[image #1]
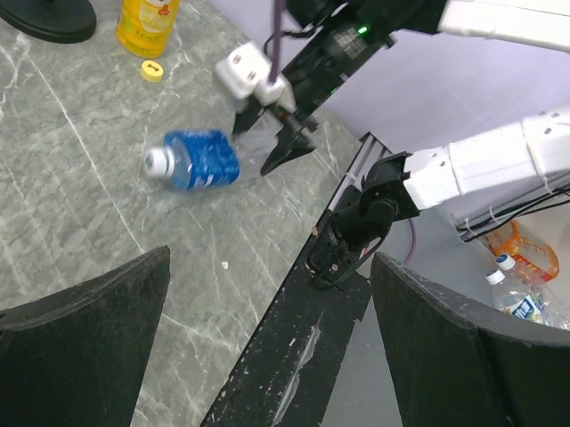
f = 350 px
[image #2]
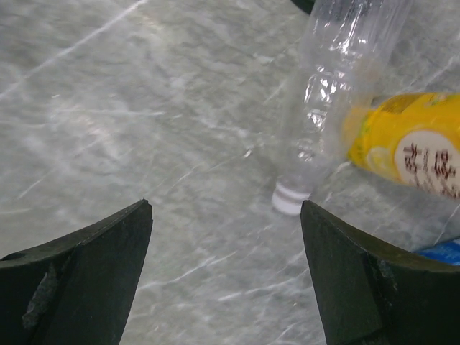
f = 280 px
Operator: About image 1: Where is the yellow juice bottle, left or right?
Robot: Left
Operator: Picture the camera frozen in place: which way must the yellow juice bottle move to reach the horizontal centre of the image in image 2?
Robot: Left
